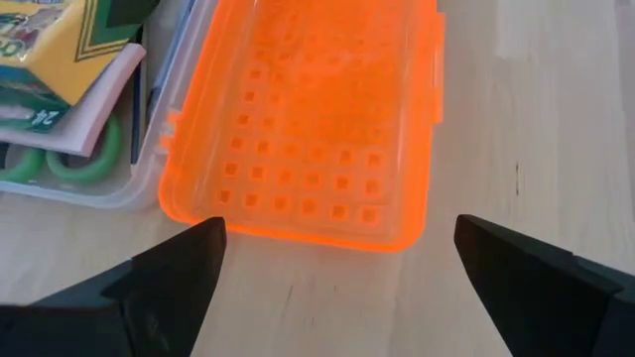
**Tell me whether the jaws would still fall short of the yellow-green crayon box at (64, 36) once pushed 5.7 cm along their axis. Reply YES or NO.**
YES

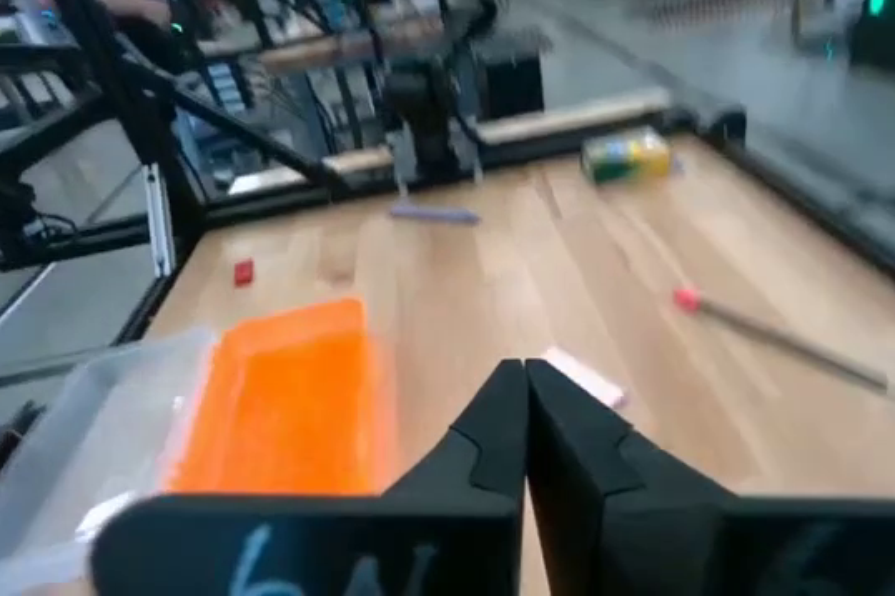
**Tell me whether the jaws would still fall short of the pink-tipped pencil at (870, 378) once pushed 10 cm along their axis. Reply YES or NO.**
YES

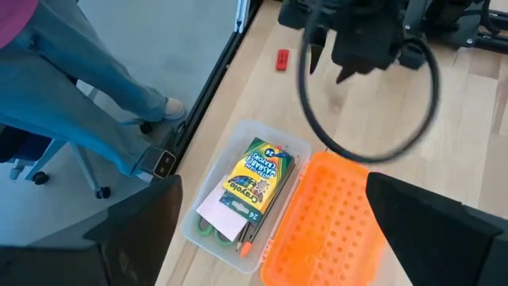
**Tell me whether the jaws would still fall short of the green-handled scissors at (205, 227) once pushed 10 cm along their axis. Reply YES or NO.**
YES

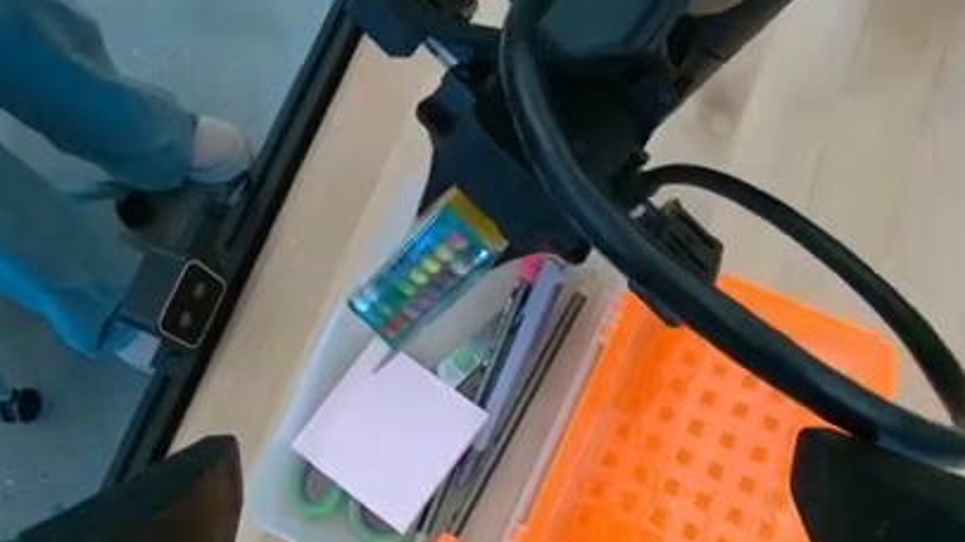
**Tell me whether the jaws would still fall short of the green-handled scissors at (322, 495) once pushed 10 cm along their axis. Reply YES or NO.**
YES

